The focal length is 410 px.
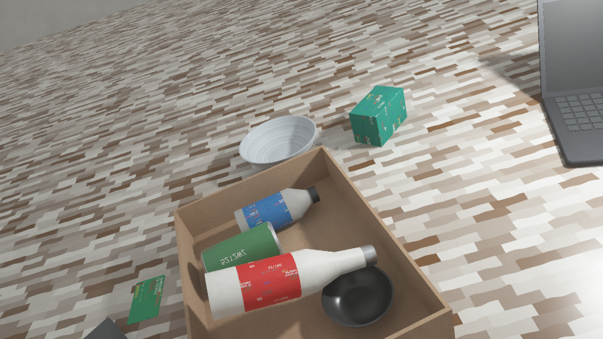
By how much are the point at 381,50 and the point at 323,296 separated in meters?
0.856

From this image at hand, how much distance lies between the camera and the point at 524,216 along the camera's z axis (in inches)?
24.43

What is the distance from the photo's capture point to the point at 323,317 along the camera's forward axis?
57.8 centimetres

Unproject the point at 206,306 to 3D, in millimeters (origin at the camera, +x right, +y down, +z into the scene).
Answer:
(-148, 215, 650)

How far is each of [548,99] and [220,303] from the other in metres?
0.713

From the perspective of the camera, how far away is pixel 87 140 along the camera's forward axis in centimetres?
129.8

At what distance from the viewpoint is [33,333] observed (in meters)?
0.713

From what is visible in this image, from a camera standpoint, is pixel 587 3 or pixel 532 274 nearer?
pixel 532 274

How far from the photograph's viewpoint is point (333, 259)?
558 mm

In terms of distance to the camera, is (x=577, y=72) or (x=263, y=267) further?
(x=577, y=72)

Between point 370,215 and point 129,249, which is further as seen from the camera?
point 129,249

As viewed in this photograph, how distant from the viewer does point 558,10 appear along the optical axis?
30.60 inches

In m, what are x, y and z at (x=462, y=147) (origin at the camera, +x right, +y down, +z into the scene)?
(0.302, -0.041, 0.780)

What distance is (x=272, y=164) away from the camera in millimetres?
831

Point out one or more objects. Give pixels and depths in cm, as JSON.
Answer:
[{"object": "card", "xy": [146, 300], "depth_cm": 69.8}, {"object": "bowl", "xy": [278, 140], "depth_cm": 96.0}, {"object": "can", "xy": [242, 249], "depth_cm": 63.9}]

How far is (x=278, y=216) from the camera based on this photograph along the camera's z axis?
2.313ft

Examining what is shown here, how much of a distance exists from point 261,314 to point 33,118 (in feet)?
4.779

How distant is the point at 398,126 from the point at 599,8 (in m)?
0.412
